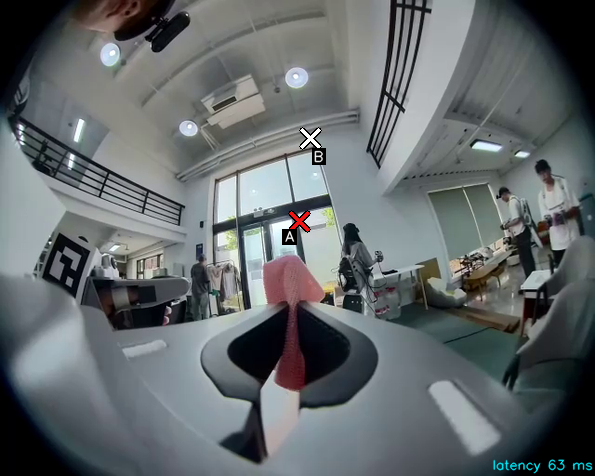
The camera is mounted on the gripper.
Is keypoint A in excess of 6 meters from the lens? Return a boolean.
False
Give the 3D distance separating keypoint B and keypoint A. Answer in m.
Around 2.32 meters, point to point.
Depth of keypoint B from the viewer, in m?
Approximately 3.41 meters.
